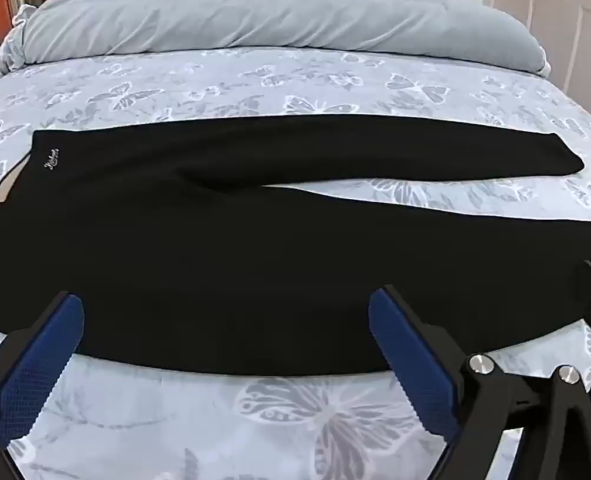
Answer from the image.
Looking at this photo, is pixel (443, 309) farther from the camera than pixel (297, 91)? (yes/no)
No

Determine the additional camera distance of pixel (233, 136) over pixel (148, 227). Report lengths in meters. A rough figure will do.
0.12 meters

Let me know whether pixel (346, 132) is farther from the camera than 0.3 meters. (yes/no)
Yes

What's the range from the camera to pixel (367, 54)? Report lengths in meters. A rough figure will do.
0.84 meters

